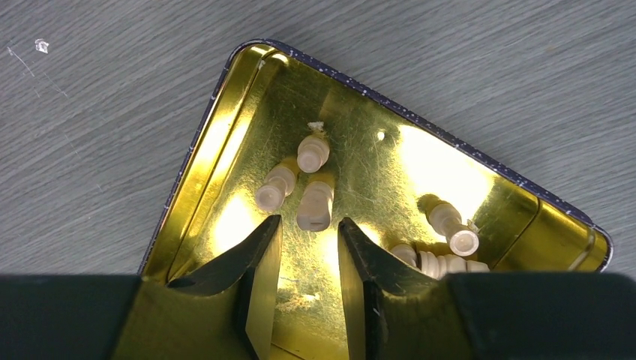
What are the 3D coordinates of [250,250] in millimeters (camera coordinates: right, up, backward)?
(-19, -20, -99)

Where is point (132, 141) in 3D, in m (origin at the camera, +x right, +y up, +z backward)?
(-0.106, 0.025, -0.188)

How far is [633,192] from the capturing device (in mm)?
172

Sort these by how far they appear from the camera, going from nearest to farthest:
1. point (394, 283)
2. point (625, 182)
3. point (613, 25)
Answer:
1. point (394, 283)
2. point (613, 25)
3. point (625, 182)

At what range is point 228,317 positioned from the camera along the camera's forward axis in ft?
0.181

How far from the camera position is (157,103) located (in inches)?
7.11

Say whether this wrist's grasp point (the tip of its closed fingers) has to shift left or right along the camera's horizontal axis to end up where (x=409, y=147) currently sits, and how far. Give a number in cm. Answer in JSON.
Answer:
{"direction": "right", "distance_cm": 5.4}

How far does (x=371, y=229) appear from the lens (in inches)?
7.42

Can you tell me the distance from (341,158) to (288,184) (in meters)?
0.033

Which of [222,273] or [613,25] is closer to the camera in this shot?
[222,273]

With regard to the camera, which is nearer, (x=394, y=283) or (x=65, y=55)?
(x=394, y=283)

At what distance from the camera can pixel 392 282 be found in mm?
74

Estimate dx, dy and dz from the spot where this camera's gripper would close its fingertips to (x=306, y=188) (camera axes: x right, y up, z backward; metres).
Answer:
(-0.001, 0.016, -0.021)

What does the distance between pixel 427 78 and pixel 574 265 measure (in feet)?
0.354

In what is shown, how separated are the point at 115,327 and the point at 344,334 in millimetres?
203

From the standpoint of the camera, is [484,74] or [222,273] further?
[484,74]

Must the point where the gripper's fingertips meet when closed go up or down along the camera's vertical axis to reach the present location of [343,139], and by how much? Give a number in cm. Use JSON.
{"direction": "up", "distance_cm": 4.2}

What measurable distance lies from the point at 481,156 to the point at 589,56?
0.090 m

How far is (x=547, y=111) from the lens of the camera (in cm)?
16.4

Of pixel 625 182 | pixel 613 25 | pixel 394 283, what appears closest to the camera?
pixel 394 283

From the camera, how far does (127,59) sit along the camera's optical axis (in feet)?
0.573

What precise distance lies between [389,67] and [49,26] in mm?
183

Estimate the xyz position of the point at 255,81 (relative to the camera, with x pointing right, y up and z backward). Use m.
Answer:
(-0.031, 0.054, -0.170)

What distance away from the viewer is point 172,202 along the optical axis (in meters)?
0.138

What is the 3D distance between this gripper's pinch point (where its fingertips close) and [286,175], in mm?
35

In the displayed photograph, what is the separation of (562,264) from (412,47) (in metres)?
0.122

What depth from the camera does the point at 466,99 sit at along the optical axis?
0.165 meters
